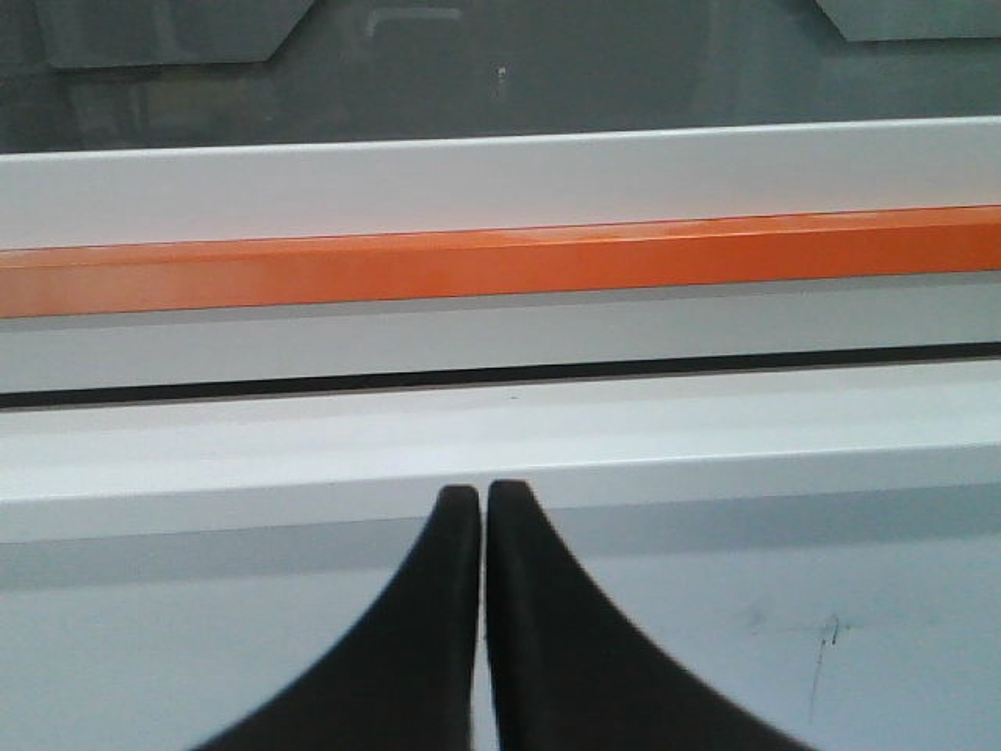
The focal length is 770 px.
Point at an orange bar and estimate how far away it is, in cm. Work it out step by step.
Pixel: (915, 241)
Edges: (499, 231), (501, 293)
Size in pixels = sqrt((501 - 499)^2 + (293 - 231)^2) = 62 px
True size: about 2.6 cm
Distance from the camera = focal length * true size / size in pixels = 770 * 2.6 / 62 = 32.3 cm
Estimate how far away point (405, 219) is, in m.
0.316
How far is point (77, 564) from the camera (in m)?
0.312
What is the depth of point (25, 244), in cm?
31.4
